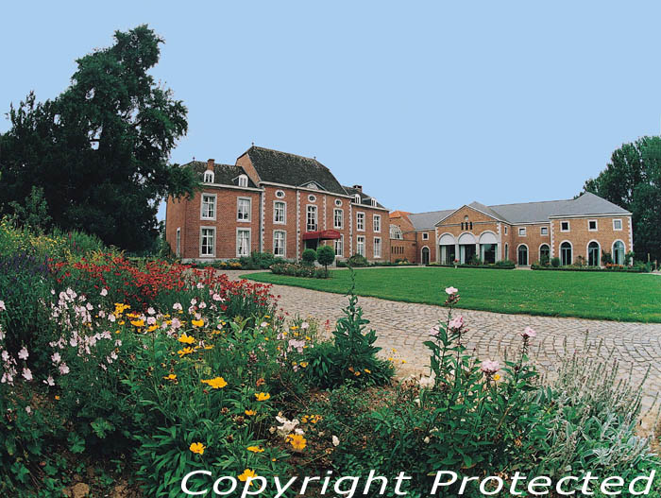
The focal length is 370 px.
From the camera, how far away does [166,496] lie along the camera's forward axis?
6.84ft

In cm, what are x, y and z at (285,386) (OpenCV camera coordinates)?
(-36, 110, 295)

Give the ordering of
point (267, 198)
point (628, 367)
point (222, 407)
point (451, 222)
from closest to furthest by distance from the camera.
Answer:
point (222, 407), point (628, 367), point (267, 198), point (451, 222)

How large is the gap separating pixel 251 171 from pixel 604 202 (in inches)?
1497

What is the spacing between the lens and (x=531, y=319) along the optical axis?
25.5 ft

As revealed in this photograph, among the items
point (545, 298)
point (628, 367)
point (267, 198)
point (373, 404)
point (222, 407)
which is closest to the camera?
point (222, 407)

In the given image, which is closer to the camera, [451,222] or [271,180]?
[271,180]

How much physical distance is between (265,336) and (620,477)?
2667mm

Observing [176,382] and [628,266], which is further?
[628,266]

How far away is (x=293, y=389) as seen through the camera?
3020 mm

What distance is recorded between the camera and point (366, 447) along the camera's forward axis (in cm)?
223

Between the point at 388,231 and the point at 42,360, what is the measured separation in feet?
135

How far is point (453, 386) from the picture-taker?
6.99ft

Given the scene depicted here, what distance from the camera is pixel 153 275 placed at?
5.46 meters

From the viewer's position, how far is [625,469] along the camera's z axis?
221 cm

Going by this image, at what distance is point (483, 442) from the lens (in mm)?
1891

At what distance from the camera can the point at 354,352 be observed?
339 centimetres

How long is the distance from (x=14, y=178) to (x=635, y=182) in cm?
6266

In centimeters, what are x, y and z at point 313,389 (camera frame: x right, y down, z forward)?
(-15, 124, 326)

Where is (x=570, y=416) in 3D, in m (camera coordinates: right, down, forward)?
(1.58, 1.10, 2.43)

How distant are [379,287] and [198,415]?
483 inches

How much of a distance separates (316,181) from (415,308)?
1092 inches

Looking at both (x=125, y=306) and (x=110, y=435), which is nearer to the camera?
(x=110, y=435)
